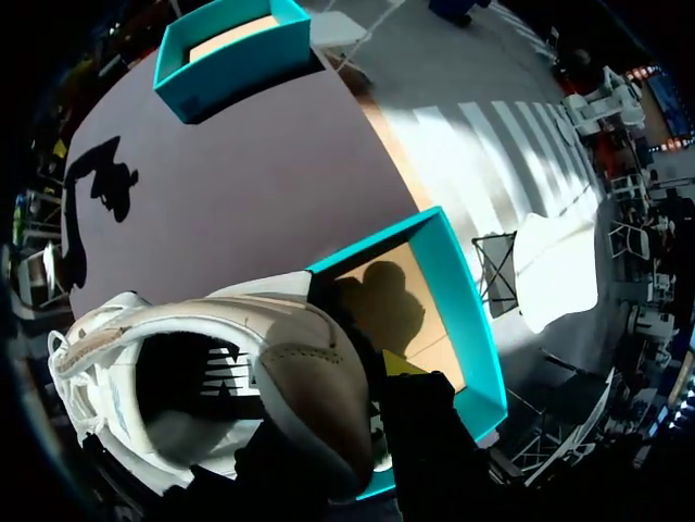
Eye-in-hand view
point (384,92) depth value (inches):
45.7
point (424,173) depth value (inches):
47.7
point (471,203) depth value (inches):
50.1
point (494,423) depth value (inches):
10.8
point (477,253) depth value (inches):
50.5
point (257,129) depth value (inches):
13.1
